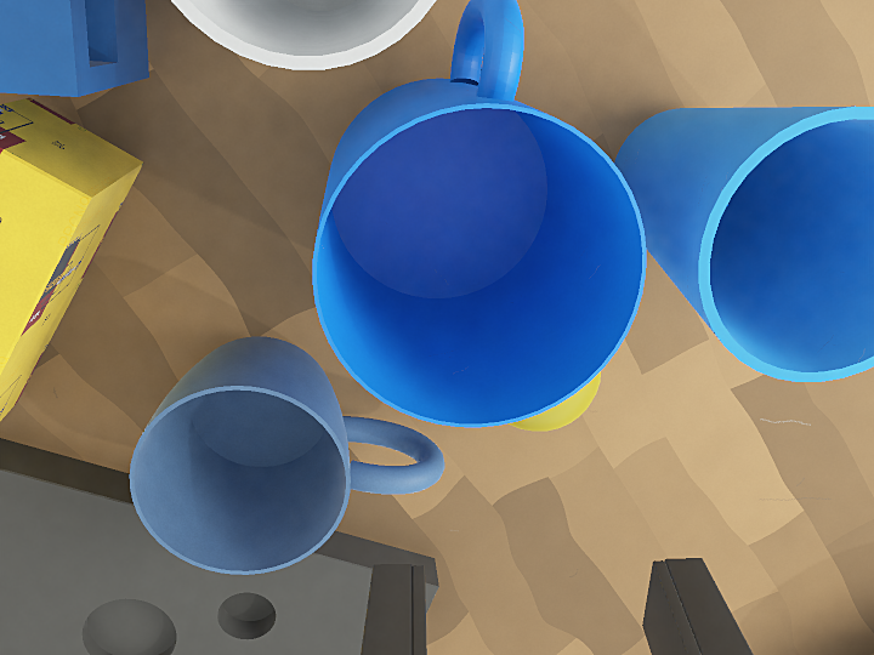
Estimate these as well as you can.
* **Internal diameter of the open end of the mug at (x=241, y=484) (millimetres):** 69
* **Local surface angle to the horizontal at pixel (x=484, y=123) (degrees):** 0
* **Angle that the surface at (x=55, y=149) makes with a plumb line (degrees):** 0
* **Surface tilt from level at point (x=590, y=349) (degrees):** 90
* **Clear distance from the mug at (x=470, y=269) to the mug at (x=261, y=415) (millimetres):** 33
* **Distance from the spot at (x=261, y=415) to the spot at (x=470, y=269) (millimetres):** 103
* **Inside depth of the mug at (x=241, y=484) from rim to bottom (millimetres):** 60
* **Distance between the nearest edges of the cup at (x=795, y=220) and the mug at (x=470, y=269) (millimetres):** 13
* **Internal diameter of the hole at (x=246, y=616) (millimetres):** 24
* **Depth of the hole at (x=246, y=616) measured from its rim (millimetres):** 11
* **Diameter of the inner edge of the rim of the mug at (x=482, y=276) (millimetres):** 83
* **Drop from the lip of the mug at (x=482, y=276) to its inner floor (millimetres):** 105
